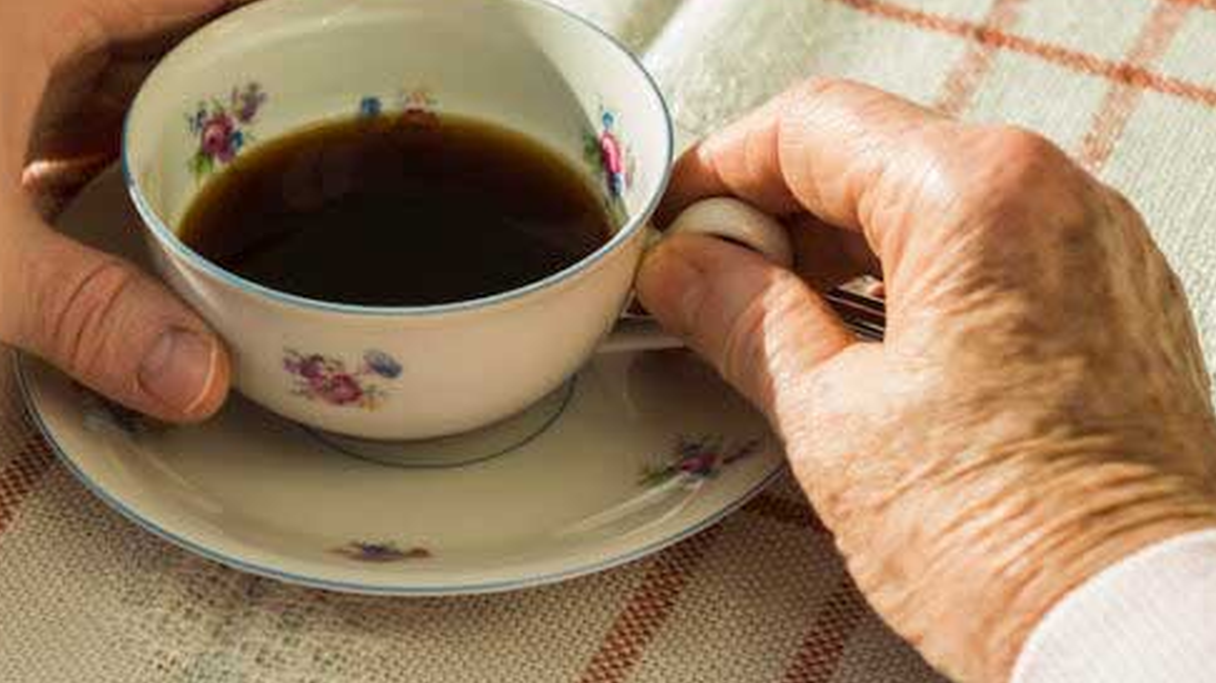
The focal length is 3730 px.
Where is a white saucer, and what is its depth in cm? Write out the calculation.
Position in the image: (419, 494)
Endpoints: (43, 436), (761, 489)
Size in the image = √((761 - 43)² + (489 - 436)²) = 720 px
Real size ≈ 12.7 cm
Distance from the camera = focal length × real size / size in the image = 3730 × 12.7 / 720 = 65.8 cm
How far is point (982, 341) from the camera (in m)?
0.622
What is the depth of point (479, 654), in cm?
63.0
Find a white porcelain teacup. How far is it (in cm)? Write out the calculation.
Position in the image: (411, 76)
Endpoints: (123, 158), (784, 233)
Size in the image = √((784 - 123)² + (233 - 158)²) = 665 px
Real size ≈ 12.1 cm
Distance from the camera = focal length × real size / size in the image = 3730 × 12.1 / 665 = 67.9 cm
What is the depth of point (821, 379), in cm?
63.0
